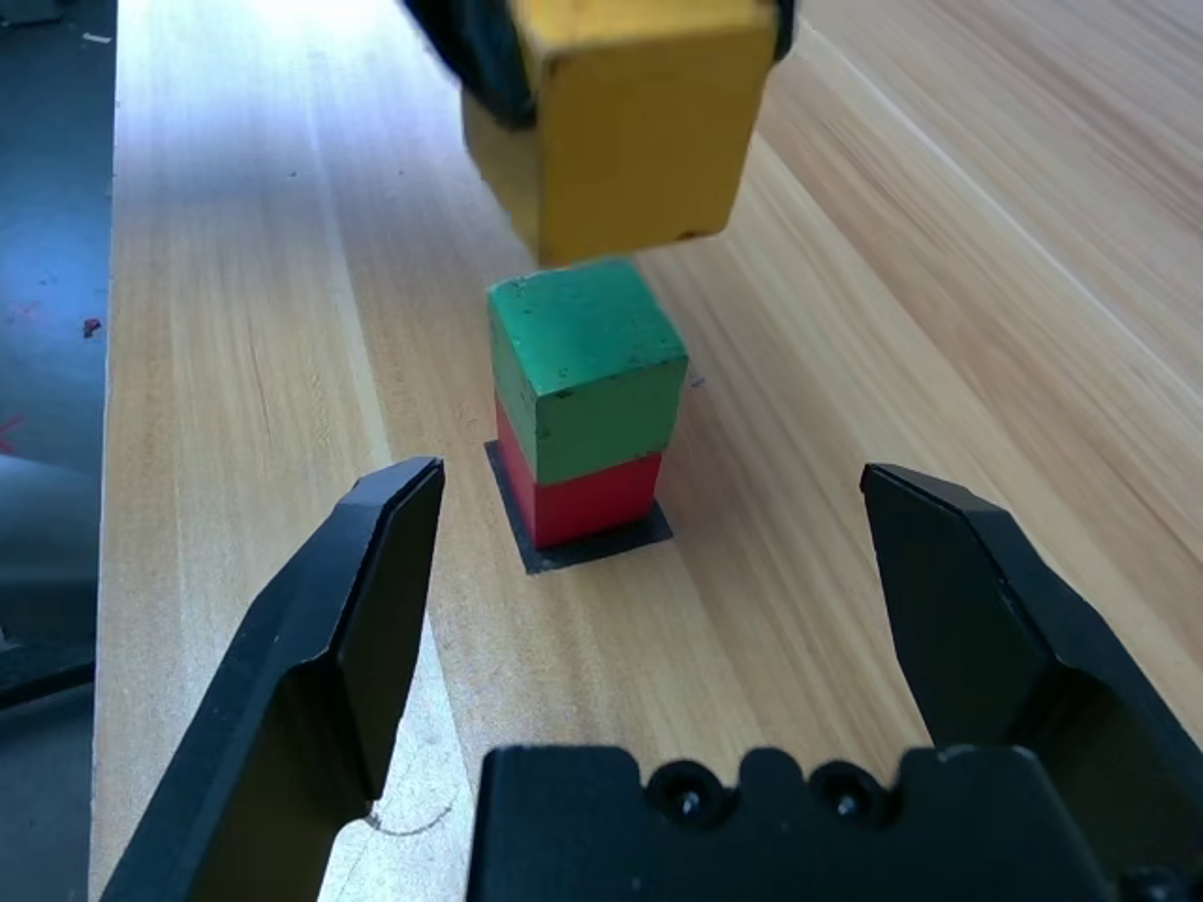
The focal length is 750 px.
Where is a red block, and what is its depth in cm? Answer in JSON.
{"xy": [594, 502], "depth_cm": 22.4}
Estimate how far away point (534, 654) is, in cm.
21.5
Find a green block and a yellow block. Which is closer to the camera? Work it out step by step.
Green block: pixel (591, 357), depth ≈ 17.8 cm
Yellow block: pixel (649, 85), depth ≈ 10.8 cm
Depths: 10.8 < 17.8
Closer: yellow block
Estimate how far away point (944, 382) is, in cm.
28.9
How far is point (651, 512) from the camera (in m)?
0.246
